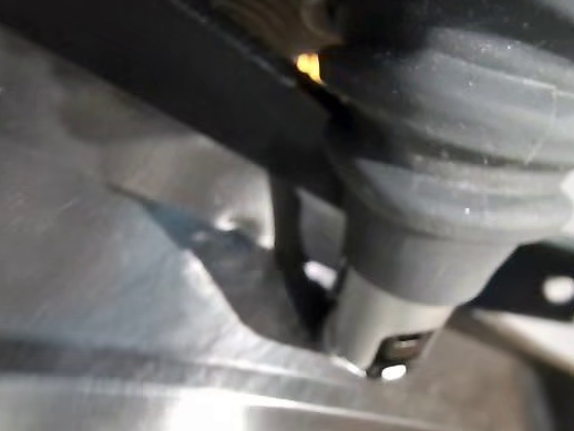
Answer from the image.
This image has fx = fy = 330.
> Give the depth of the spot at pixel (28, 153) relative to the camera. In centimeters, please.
Its depth is about 9.5 cm.
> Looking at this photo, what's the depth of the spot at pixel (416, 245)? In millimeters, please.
Around 65 mm.
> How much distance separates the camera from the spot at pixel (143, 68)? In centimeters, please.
I'd estimate 9.1 cm.
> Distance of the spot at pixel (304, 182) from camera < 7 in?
Yes
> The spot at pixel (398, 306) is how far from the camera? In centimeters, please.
Maybe 7.8 cm.
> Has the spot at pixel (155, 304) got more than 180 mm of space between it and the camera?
No
